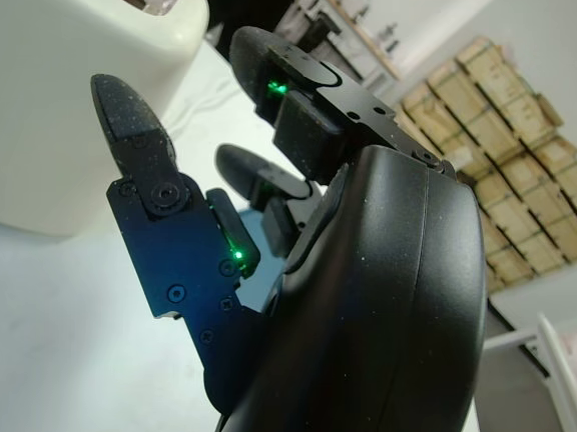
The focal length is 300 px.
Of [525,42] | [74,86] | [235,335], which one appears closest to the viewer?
[235,335]

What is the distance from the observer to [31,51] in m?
0.105

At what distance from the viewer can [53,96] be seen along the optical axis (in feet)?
0.386

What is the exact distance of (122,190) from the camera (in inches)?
2.83

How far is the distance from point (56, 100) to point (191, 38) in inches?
2.43

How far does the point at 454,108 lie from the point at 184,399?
2280mm

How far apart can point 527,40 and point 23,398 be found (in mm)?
2700

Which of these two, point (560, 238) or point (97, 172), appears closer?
point (97, 172)

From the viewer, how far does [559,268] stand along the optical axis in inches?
88.57

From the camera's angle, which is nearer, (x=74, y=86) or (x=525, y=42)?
(x=74, y=86)

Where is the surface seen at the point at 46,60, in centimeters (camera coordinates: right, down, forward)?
(-9.1, -5.9, 10.8)

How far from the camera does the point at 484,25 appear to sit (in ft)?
6.417

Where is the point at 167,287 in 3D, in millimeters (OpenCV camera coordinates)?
(-27, 16, 67)

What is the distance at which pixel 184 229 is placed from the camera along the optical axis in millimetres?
71

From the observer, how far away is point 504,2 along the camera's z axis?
6.161 feet

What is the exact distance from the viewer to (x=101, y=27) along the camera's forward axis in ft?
0.337

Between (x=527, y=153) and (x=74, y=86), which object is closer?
(x=74, y=86)

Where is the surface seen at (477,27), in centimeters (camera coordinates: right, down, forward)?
(120.3, -120.5, 197.2)

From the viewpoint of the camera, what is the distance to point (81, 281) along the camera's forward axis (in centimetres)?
18.2

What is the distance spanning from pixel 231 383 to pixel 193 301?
19 millimetres

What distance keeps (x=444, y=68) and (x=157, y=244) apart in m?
2.309

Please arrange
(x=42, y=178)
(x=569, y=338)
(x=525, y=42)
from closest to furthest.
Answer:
1. (x=42, y=178)
2. (x=569, y=338)
3. (x=525, y=42)

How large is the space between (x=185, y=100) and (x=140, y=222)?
0.337 metres
